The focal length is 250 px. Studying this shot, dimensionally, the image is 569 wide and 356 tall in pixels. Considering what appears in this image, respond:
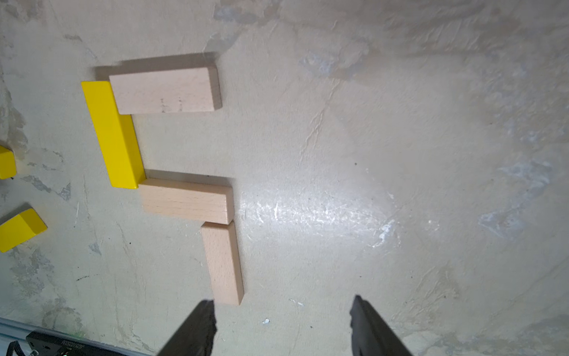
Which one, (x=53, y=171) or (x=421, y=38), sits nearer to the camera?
(x=421, y=38)

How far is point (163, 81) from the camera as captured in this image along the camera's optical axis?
19.0cm

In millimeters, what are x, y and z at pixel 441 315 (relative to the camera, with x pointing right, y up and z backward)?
(143, -117, -223)

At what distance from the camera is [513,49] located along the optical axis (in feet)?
0.48

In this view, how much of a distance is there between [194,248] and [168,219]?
0.131 ft

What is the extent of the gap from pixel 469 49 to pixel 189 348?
202 millimetres

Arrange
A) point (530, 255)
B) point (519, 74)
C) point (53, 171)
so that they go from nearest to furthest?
point (519, 74)
point (530, 255)
point (53, 171)

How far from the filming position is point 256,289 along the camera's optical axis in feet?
0.87

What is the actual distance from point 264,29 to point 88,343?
0.51m

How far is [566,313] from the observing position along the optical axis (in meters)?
0.20

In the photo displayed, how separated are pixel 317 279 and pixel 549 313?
0.618ft

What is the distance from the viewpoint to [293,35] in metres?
0.17

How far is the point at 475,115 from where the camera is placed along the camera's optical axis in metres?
0.16

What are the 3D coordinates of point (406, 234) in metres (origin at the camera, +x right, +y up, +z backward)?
(0.101, -0.044, -0.203)

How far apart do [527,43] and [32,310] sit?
2.201ft

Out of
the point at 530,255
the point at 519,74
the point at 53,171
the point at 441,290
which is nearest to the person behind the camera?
the point at 519,74

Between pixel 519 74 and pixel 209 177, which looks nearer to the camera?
pixel 519 74

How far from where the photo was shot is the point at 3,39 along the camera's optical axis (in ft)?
0.76

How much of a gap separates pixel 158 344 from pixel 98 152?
0.866 ft

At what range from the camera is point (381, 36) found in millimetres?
160

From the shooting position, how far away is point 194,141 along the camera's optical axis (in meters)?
0.22

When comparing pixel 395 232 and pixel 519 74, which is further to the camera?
pixel 395 232

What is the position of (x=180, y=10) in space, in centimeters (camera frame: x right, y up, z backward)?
(-7.7, 11.5, -18.3)
